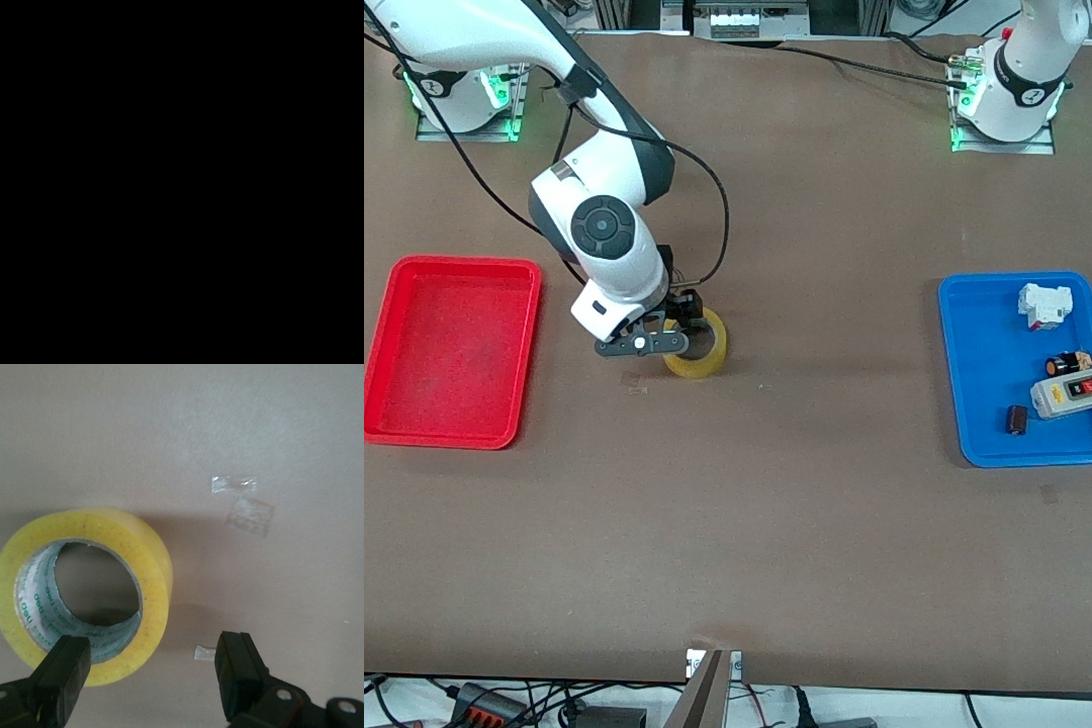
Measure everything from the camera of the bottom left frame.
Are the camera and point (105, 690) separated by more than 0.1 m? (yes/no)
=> yes
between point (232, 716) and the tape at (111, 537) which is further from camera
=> the tape at (111, 537)
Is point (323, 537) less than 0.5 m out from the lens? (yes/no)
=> yes
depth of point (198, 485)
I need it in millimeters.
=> 201 mm
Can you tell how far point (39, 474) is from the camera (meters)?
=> 0.201 m
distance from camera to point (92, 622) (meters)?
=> 0.222 m
